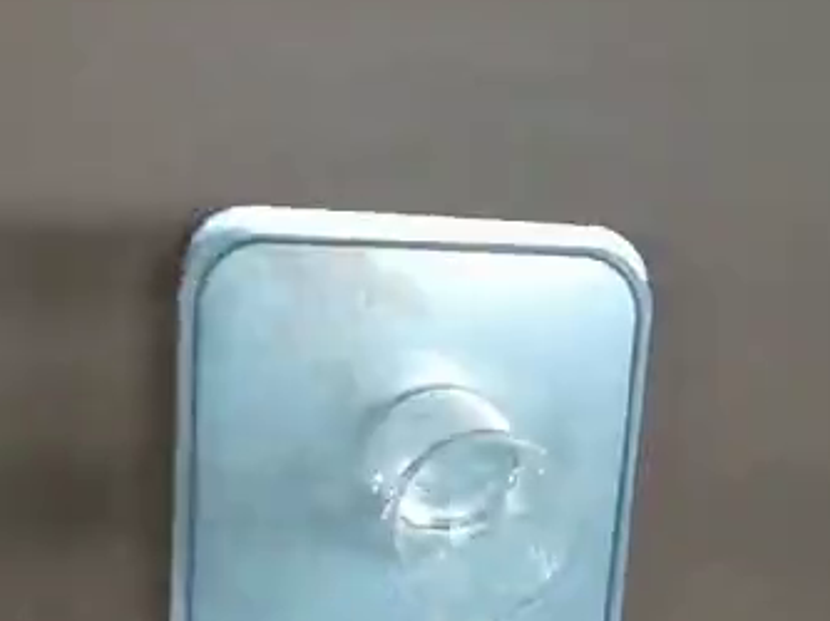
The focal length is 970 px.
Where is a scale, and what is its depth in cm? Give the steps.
Position in the image: (411, 388)
Endpoints: (174, 502), (626, 520)
Apparent size = √((626 - 174)² + (520 - 502)²) = 452 px
Actual size ≈ 14.1 cm
Depth = focal length × actual size / apparent size = 970 × 14.1 / 452 = 30.3 cm
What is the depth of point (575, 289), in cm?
29.1
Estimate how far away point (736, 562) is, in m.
0.340
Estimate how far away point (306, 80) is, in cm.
31.2
